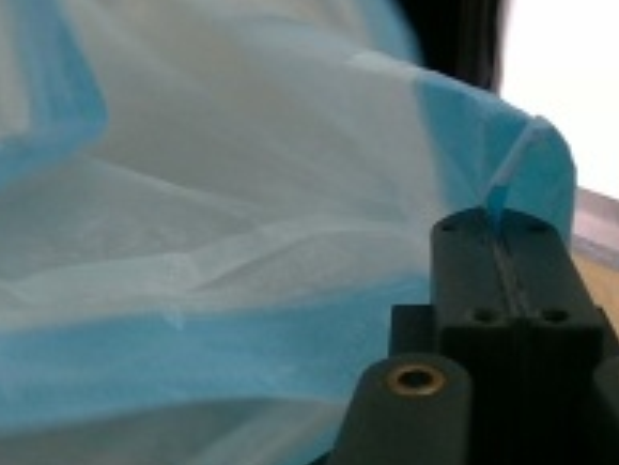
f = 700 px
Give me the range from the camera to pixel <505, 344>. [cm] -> 8 centimeters.
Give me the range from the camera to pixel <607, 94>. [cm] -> 173 centimeters.
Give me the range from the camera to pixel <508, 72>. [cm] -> 191 centimeters.
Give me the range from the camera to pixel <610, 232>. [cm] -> 182 centimeters.
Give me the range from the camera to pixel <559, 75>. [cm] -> 181 centimeters.
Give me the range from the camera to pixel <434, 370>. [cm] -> 7 centimeters.
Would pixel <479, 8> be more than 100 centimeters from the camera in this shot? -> Yes.
